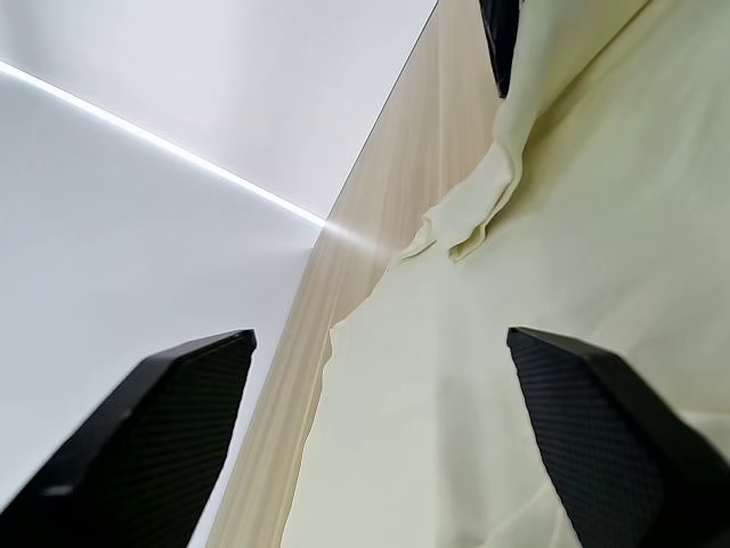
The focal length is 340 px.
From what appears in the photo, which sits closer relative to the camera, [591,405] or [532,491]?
[591,405]

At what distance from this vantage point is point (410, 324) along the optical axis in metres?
0.260

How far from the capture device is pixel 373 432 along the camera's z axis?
246 millimetres

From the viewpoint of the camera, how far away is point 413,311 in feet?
0.873

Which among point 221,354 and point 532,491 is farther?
point 532,491

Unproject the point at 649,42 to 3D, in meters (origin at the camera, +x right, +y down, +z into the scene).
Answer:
(0.124, -0.112, 0.150)

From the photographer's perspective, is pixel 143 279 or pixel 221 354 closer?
pixel 221 354

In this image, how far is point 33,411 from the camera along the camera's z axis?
1.746 ft

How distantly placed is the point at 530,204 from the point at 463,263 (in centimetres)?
5.6

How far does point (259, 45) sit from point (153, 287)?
0.529 metres

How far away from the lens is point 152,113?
0.805 metres

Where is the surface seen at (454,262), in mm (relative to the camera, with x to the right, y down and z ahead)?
(59, -24, 238)

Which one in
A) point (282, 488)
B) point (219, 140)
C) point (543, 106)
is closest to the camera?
point (543, 106)

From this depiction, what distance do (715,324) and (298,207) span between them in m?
0.950

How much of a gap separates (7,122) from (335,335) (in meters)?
0.887

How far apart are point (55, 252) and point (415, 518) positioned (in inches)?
31.59

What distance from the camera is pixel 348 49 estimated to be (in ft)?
2.218

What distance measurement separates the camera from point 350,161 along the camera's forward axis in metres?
0.844

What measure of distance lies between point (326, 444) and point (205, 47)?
0.801m

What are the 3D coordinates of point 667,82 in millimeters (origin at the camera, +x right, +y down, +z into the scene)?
(119, -85, 136)

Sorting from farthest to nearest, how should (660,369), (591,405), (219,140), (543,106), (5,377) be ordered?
(219,140)
(5,377)
(543,106)
(660,369)
(591,405)

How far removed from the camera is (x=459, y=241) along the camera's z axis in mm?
224

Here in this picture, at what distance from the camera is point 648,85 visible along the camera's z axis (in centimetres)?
14.4
